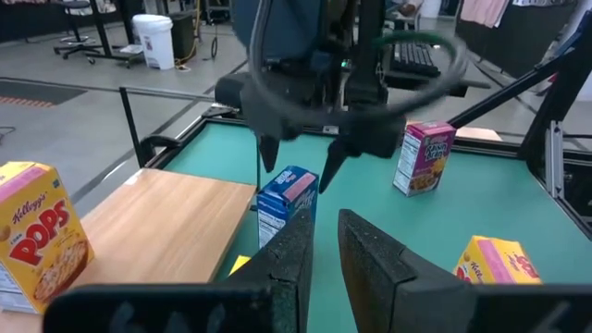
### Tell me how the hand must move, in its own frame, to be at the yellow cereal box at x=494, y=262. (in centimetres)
Shift 15.7 cm right, 10.6 cm down and 11.6 cm forward.

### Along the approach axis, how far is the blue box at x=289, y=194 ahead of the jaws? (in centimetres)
19.0 cm more.

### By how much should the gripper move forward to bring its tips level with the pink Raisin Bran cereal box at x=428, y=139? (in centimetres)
Still 36.6 cm.

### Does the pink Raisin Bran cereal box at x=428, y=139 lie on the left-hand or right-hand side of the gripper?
Confirmed: right.

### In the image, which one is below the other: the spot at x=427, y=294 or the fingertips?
The spot at x=427, y=294 appears below the fingertips in the image.

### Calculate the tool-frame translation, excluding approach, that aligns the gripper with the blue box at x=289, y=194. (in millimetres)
Aligning the claw with the blue box at x=289, y=194 in the gripper's own frame takes 21 mm left and 77 mm down.

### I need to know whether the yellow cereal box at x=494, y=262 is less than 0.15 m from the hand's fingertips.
no

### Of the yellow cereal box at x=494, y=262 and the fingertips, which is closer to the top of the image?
The fingertips are closer to the top edge than the yellow cereal box at x=494, y=262.

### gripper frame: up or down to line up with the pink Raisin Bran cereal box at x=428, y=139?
The gripper should go down.

